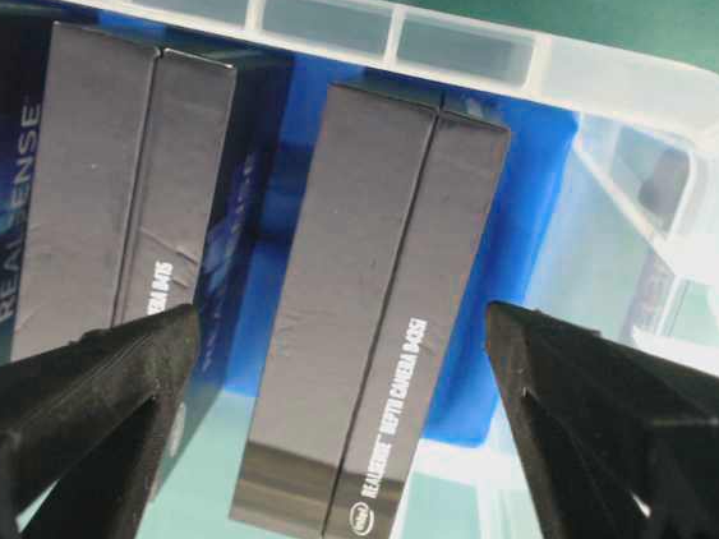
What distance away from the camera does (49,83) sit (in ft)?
0.775

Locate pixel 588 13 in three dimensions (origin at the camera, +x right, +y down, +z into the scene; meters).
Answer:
(0.084, -0.094, 0.308)

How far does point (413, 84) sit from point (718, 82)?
4.30 inches

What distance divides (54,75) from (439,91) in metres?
0.114

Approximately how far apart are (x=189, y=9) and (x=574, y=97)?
0.082 metres

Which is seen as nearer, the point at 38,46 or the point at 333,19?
the point at 333,19

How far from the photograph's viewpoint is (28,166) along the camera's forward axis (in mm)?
286

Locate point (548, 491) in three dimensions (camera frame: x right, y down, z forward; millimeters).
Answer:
(29, 34, 129)

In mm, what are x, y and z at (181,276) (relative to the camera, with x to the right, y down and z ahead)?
(-54, 2, 250)

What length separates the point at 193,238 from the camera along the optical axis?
0.805 feet

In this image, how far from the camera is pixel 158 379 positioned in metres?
0.143

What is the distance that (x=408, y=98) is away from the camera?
23.3 cm

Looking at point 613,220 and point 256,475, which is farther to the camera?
point 256,475

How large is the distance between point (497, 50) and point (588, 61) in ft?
0.059

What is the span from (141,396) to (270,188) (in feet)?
0.661

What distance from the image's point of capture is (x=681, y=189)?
0.587ft

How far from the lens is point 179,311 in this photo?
0.154 meters

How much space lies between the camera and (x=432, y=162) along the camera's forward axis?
233 mm

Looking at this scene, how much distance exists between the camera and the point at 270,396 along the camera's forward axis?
26.2cm

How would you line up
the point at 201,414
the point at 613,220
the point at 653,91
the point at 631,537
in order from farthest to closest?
1. the point at 201,414
2. the point at 613,220
3. the point at 653,91
4. the point at 631,537

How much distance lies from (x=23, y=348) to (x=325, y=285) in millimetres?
99

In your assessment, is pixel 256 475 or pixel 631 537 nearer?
pixel 631 537

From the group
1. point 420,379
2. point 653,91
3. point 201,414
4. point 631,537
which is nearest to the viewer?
point 631,537
